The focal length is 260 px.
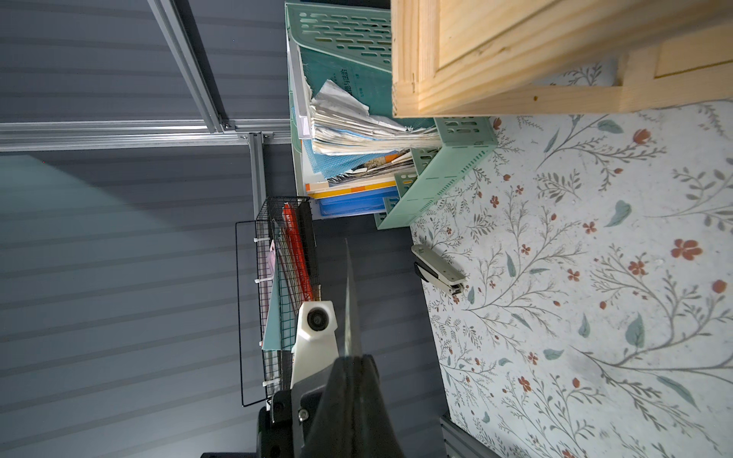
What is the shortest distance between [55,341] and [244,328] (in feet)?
1.126

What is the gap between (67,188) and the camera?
0.564 m

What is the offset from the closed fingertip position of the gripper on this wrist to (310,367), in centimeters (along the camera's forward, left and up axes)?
(13.0, 4.0, -6.7)

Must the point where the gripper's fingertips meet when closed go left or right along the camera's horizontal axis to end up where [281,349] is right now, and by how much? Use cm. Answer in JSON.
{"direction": "left", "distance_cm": 11.9}

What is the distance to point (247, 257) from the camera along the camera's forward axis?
0.595 m

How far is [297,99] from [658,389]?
1.590 ft

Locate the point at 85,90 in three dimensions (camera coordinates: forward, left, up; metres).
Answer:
(0.507, 0.535, 0.248)

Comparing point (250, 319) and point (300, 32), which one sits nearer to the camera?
point (300, 32)

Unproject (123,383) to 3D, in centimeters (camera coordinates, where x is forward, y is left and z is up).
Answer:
(49.5, 44.8, -28.8)

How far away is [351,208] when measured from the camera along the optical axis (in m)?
0.569

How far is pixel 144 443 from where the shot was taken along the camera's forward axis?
478 mm

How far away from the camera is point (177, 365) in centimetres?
51.7

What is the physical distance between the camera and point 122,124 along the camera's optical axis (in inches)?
23.28

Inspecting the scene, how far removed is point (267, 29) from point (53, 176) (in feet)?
1.866

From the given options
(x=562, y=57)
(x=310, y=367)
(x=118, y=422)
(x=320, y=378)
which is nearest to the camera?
(x=562, y=57)

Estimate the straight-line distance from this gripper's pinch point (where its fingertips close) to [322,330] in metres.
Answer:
0.156

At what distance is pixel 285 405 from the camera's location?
0.187 m

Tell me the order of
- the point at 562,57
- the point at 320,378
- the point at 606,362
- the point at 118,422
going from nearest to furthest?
the point at 562,57 < the point at 320,378 < the point at 606,362 < the point at 118,422

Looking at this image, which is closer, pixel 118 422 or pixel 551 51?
pixel 551 51

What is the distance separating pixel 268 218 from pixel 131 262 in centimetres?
29.4

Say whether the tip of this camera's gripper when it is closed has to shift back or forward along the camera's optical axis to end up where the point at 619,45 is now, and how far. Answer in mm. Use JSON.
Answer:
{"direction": "back", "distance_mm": 22}

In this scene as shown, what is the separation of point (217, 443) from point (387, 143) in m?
0.606

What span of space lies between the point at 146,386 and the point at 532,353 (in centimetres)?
68.0

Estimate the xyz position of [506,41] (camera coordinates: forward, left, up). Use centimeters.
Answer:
(10.5, -6.2, 7.0)

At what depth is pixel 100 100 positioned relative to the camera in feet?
1.746

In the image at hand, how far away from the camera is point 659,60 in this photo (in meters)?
0.196
